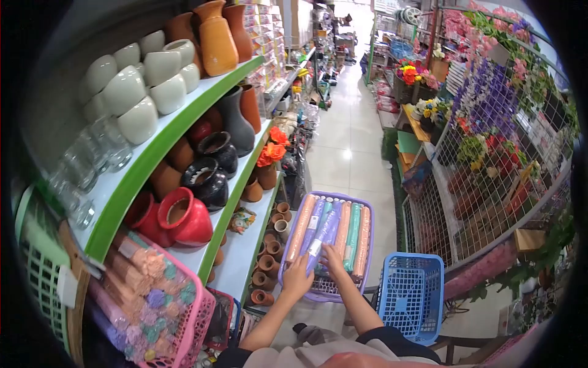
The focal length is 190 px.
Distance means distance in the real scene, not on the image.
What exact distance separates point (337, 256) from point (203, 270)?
1.332 feet

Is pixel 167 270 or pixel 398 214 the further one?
pixel 398 214

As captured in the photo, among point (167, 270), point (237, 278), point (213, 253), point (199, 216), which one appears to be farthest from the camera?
point (237, 278)

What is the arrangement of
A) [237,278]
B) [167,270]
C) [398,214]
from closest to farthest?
[167,270] → [237,278] → [398,214]

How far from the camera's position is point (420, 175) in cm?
124.1

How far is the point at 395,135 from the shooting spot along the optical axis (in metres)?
1.931

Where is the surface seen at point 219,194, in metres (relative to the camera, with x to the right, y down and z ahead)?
(-0.244, 0.039, 0.544)

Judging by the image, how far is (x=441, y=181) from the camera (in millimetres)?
997

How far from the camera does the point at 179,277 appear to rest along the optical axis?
34.0cm

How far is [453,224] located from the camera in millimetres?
799

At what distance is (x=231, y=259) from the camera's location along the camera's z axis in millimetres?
859

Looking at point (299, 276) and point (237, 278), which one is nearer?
point (299, 276)

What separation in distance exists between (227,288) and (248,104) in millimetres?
847

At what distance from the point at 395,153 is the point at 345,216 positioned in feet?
5.005

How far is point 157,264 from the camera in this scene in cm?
27.0

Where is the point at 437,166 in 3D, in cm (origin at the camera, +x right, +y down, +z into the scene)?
(100.4, -11.4, 107.7)

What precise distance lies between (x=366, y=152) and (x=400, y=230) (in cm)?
105.3

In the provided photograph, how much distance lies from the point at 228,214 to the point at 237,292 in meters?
0.448

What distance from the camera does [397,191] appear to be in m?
1.834

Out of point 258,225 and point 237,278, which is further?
point 258,225

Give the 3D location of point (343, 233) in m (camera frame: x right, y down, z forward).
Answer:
(0.184, 0.207, 0.723)

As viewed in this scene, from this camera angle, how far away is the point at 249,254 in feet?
2.885

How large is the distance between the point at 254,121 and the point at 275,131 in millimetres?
160
